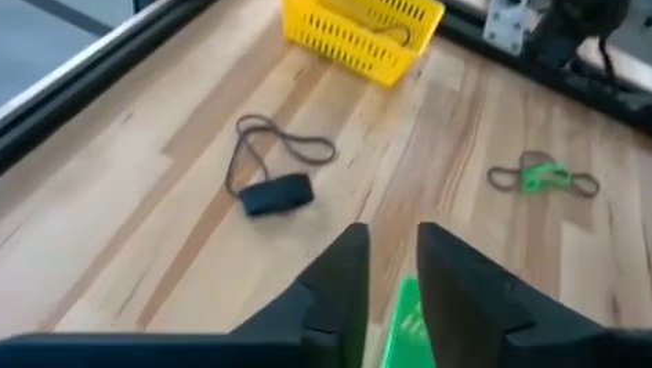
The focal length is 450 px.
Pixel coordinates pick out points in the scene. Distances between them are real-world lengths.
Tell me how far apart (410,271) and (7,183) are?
284mm

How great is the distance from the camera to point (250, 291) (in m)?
0.303

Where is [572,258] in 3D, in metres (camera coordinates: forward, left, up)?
(0.383, -0.218, -0.066)

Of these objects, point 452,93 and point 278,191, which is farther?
point 452,93

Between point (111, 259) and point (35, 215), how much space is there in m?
0.058

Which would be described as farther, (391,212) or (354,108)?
(354,108)

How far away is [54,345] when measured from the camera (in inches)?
1.44

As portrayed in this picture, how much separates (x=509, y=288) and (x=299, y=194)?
0.271m

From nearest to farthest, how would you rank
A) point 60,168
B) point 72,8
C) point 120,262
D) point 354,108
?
point 120,262, point 60,168, point 354,108, point 72,8

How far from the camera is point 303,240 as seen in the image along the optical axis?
33.4 cm

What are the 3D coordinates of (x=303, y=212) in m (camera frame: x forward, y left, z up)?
(0.348, 0.017, -0.022)

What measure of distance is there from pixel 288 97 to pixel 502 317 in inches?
14.72

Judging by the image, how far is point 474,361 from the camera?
0.226 ft

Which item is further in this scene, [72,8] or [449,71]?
[72,8]

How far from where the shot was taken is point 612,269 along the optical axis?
386 mm

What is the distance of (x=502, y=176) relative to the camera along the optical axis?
42.2 centimetres

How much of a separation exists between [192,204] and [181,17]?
205 millimetres

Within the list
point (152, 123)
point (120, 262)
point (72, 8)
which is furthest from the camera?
point (72, 8)

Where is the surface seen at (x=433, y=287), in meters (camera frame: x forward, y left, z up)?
(0.088, -0.021, -0.020)

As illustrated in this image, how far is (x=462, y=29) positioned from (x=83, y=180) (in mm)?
437

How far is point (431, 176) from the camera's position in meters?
0.401

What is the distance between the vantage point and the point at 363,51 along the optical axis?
1.425 feet

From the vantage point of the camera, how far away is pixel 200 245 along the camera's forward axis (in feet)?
1.031
